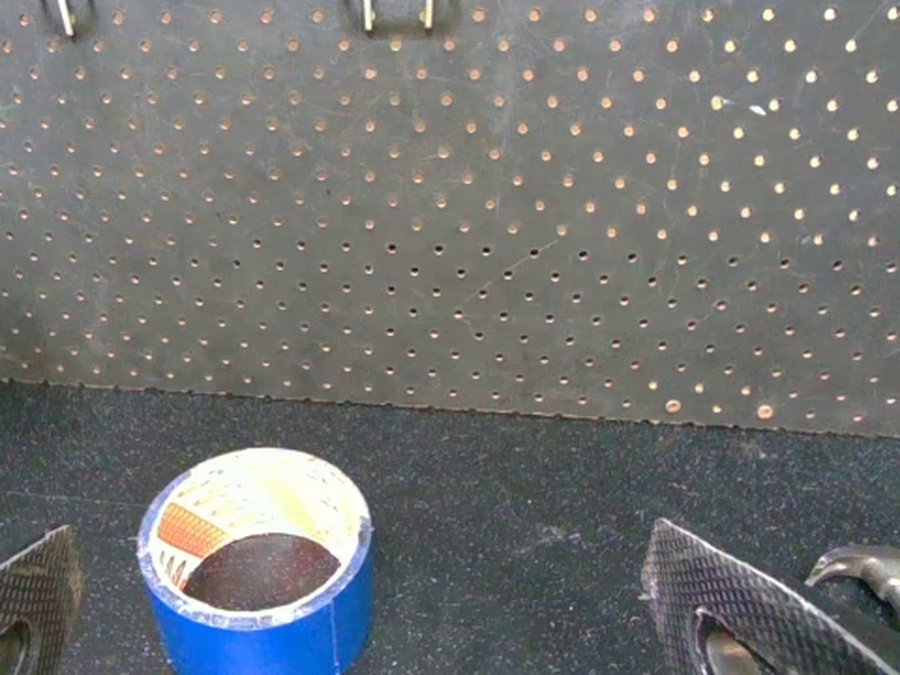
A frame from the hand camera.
Gust hitting the blue tape roll on its outward-facing side: would it move right or left in the photo? Return JSON.
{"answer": "right"}

If you stood opposite the camera facing the lens, which side is the blue tape roll on, left or right? Return JSON.
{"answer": "right"}

